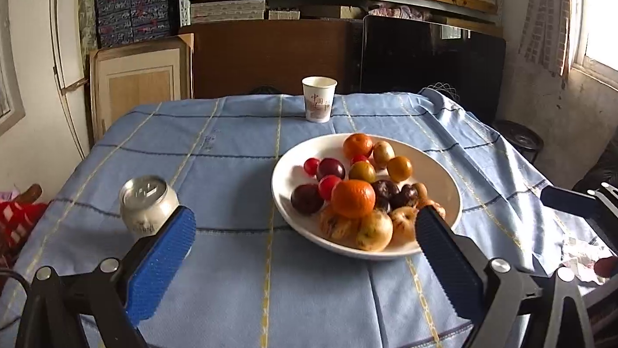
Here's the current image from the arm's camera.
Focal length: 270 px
To pick up the white paper cup, how wide is it across?
[A] 11 centimetres
[B] 6 centimetres
Answer: [B] 6 centimetres
The white paper cup or the white plate: which one is nearer the camera?
[A] the white plate
[B] the white paper cup
Answer: [A] the white plate
If you stretched a string from the white plate at (x=287, y=174) straight to the white paper cup at (x=319, y=89), how long would it be?
[A] 23 centimetres
[B] 14 centimetres
Answer: [A] 23 centimetres
